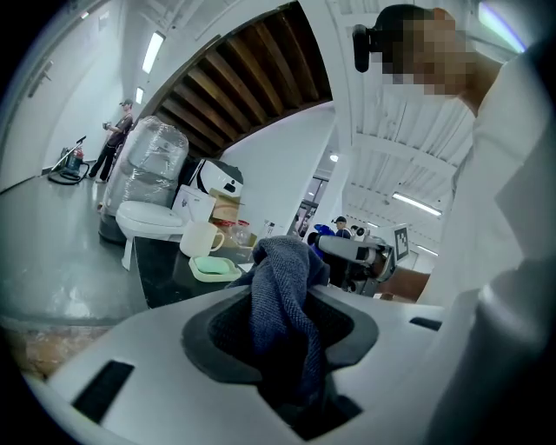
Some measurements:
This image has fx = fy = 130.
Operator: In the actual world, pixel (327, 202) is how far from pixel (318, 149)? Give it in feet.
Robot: about 3.0 feet
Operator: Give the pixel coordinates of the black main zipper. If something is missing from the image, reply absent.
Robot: absent
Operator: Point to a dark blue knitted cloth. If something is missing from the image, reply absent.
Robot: (279, 279)
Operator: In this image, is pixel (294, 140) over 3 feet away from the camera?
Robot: yes
